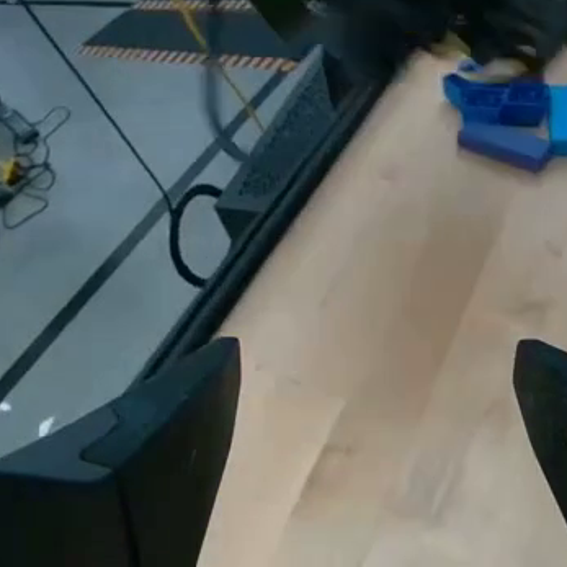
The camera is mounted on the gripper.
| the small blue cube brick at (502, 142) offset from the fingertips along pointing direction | 34.2 cm |
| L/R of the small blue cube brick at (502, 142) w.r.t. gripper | Right |
